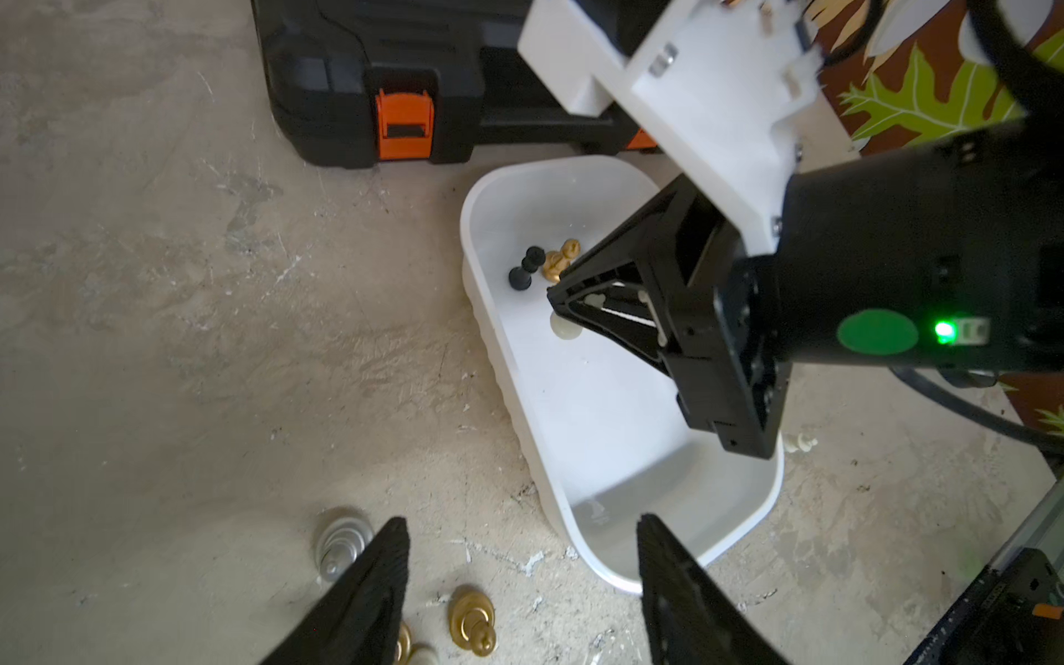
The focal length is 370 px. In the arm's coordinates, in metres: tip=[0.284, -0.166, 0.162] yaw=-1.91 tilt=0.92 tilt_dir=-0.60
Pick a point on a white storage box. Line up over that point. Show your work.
White storage box: pixel (618, 460)
Going straight down, the gripper lands at: (450, 514)
Error right in the image ≈ 0.118 m
Error up in the image ≈ 0.031 m
Image right, in the arm's axes = (cos(yaw), sin(yaw)) = (cos(-1.91), sin(-1.91)) = (-0.333, -0.943)
Image up, in the arm's axes = (-sin(yaw), cos(yaw)) = (0.943, -0.333)
Move = error right × image right + error up × image up = 0.118 × (-0.333, -0.943) + 0.031 × (0.943, -0.333) = (-0.010, -0.122) m
Goal = tip + move = (0.284, -0.166) + (-0.010, -0.122) = (0.274, -0.288) m
Length of the move = √((-0.010)² + (-0.122)²) = 0.122 m
Already lined up (within 0.02 m)? 0.122 ≥ 0.02, so no
